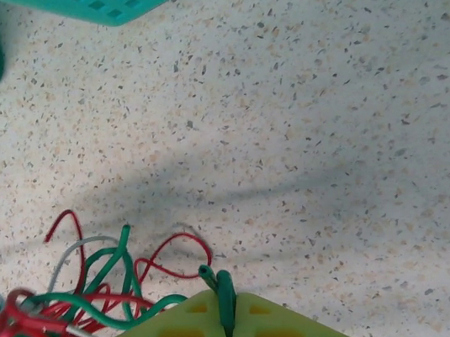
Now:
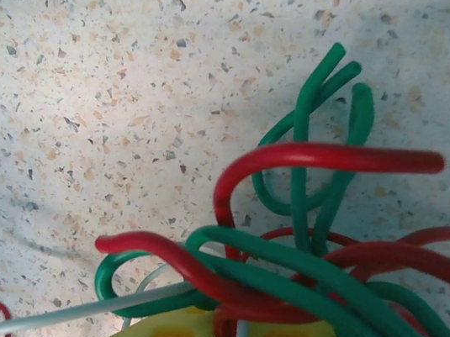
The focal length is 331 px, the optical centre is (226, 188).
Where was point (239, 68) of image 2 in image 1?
[57, 185]
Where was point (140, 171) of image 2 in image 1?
[30, 244]
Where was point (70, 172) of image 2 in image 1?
[0, 255]
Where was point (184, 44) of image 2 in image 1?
[35, 181]
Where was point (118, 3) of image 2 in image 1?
[7, 170]
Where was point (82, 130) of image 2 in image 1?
[2, 232]
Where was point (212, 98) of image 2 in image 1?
[51, 200]
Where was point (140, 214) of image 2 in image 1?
[34, 266]
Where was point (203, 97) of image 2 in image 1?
[47, 201]
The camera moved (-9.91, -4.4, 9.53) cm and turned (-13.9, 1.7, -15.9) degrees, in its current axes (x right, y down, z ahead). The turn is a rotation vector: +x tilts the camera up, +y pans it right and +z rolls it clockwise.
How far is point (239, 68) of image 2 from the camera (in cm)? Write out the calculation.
Same point in image 1: (57, 185)
Lens distortion: small
Corrected for the turn = (57, 185) rotated by (13.9, -1.7, 15.9) degrees = (55, 51)
Shift in x = 55 - 239 = -184 px
Pixels from centre = 55 - 226 = -171 px
Depth = (focal length × move right - pixels from centre × move ahead) / shift = (331 × (-9.91) - (-171) × 9.53) / (-184) = (-3280.21 - (-1629.63)) / (-184) = -1650.58 / (-184) = 9.0 cm
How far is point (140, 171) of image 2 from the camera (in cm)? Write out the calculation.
Same point in image 1: (30, 244)
Lens distortion: small
Corrected for the turn = (30, 244) rotated by (13.9, -1.7, 15.9) degrees = (18, 106)
Shift in x = 18 - 140 = -122 px
Pixels from centre = 18 - 226 = -208 px
Depth = (focal length × move right - pixels from centre × move ahead) / shift = (331 × (-9.91) - (-208) × 9.53) / (-122) = (-3280.21 - (-1982.24)) / (-122) = -1297.97 / (-122) = 10.6 cm
